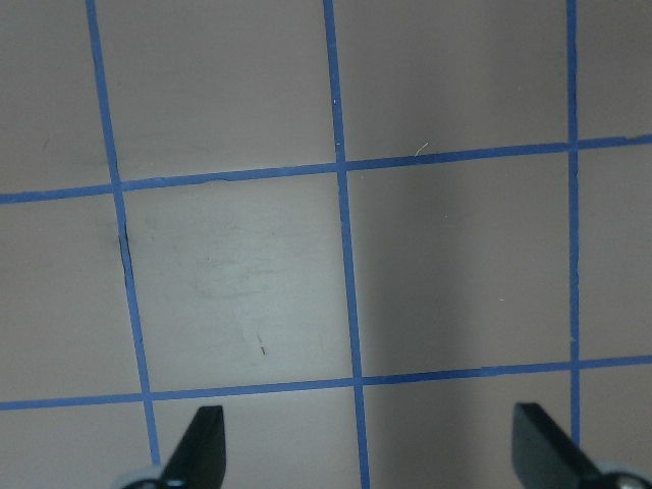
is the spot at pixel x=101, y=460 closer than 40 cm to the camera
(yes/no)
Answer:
no
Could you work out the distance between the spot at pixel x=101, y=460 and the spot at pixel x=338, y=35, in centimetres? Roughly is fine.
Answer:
approx 55 cm
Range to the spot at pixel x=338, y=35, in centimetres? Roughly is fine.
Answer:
48 cm or so.
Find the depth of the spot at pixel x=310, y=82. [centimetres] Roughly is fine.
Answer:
Its depth is about 48 cm.
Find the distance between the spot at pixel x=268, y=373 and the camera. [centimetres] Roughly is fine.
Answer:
The spot at pixel x=268, y=373 sits about 53 cm away.
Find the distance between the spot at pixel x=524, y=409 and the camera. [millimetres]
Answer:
Somewhere near 140 mm.
